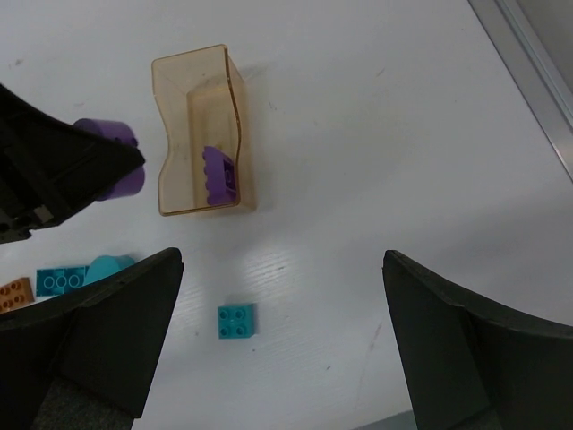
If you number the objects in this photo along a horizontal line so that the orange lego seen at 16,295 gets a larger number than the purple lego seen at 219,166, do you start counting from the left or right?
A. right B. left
A. right

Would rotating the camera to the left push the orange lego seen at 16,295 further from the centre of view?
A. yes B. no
B. no

